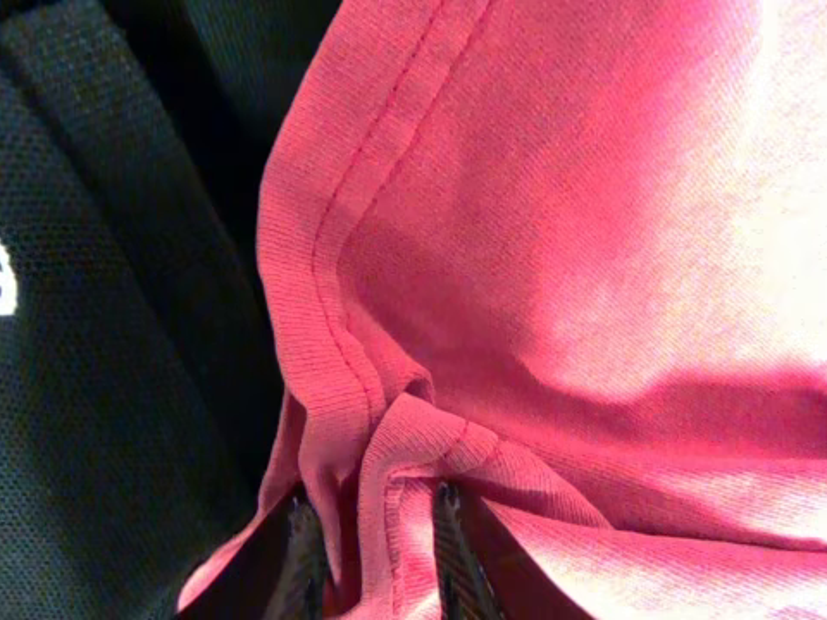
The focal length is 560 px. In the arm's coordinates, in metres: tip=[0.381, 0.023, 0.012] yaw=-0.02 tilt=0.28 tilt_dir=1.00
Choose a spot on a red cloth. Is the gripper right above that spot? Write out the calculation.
Red cloth: at (593, 248)
Where the gripper would land: (375, 508)
Error right in the picture ~ 0.040 m
Error up in the picture ~ 0.043 m
Picture right, in the arm's axes = (cos(yaw), sin(yaw)) = (cos(-0.02), sin(-0.02)) = (1.000, -0.020)
Picture up, in the arm's axes = (-sin(yaw), cos(yaw)) = (0.020, 1.000)
Move = error right * picture right + error up * picture up = 0.040 * (1.000, -0.020) + 0.043 * (0.020, 1.000) = (0.041, 0.042) m
New position = tip + move = (0.381, 0.023) + (0.041, 0.042) = (0.422, 0.065) m
Length of the move = sqrt(0.041**2 + 0.042**2) = 0.059 m
Lined up (within 0.02 m)? 0.059 >= 0.02, so no
